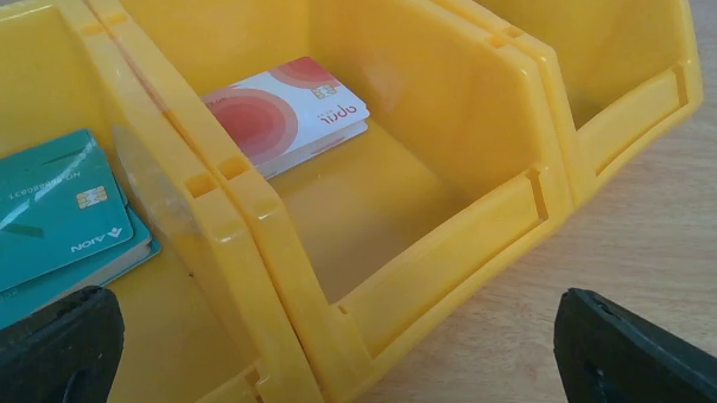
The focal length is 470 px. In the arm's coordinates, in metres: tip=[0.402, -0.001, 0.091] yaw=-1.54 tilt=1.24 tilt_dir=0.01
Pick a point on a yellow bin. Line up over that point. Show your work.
Yellow bin: at (598, 19)
Spot straight below the gripper: (328, 387)
Gap right in the image ~ 0.141 m
Gap up in the image ~ 0.189 m
Image right, in the arm's axes = (cos(yaw), sin(yaw)) = (cos(-1.54), sin(-1.54)) = (0.031, -1.000)
Image up, in the arm's axes = (-sin(yaw), cos(yaw)) = (1.000, 0.031)
Move = gap right * image right + gap up * image up = 0.141 * (0.031, -1.000) + 0.189 * (1.000, 0.031) = (0.193, -0.135) m
New position = tip + move = (0.402, -0.001) + (0.193, -0.135) = (0.595, -0.136) m
Length of the move = sqrt(0.193**2 + (-0.135)**2) = 0.236 m
Already lined up (within 0.02 m)? 0.236 >= 0.02, so no
